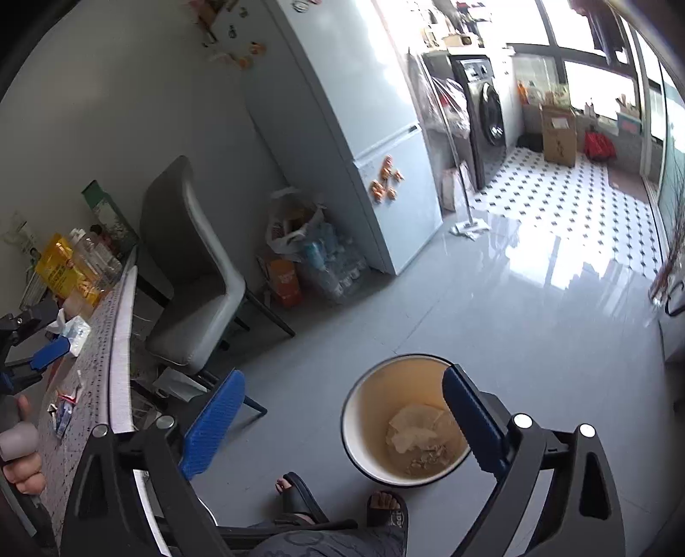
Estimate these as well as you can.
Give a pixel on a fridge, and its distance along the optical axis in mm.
(364, 129), 782 millimetres
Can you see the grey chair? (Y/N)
Y
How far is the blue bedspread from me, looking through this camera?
The camera can't see the blue bedspread from here.
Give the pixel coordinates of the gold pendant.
This image doesn't seem to have a gold pendant in it.
